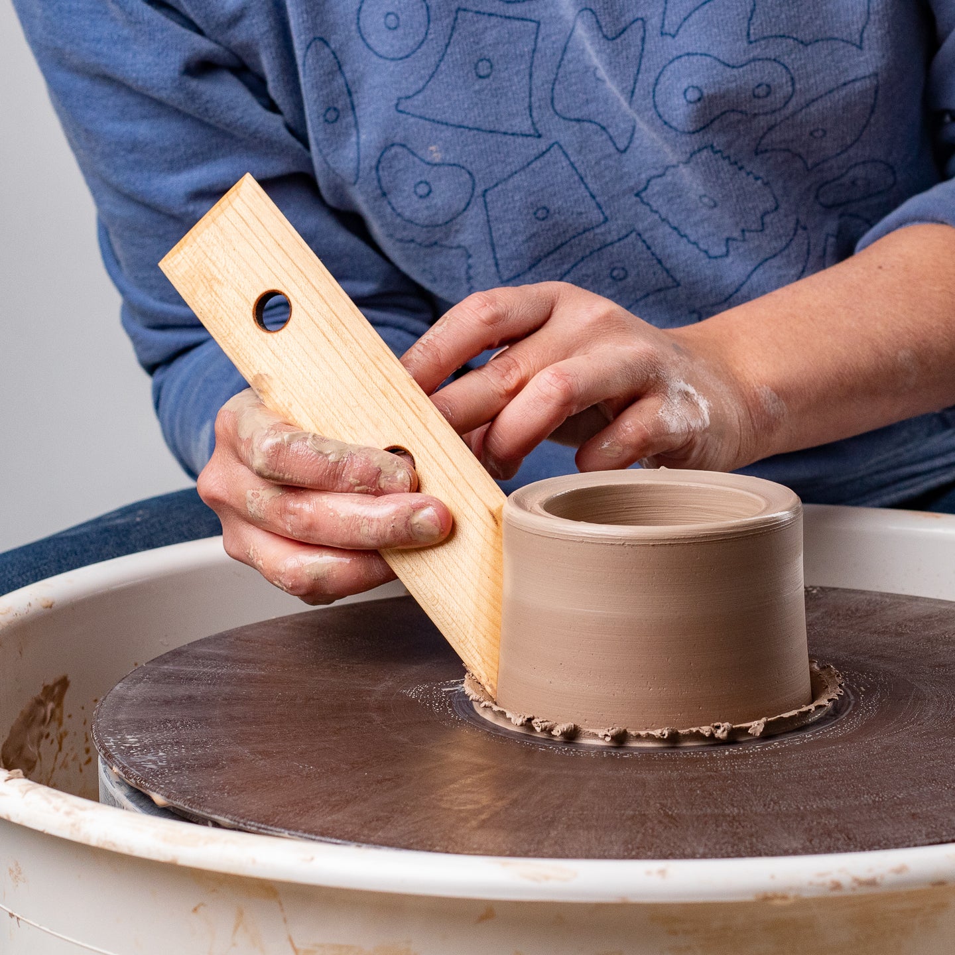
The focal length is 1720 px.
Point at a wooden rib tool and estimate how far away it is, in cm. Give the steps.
Location: (347, 397)
Endpoints: (213, 206), (496, 692)
Size in pixels = √((496 − 213)² + (692 − 206)²) = 562 px
Actual size ≈ 18.5 cm
Distance = focal length × actual size / size in pixels = 1720 × 18.5 / 562 = 56.6 cm
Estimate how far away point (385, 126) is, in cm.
77.6
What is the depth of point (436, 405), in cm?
57.0
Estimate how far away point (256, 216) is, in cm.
56.8
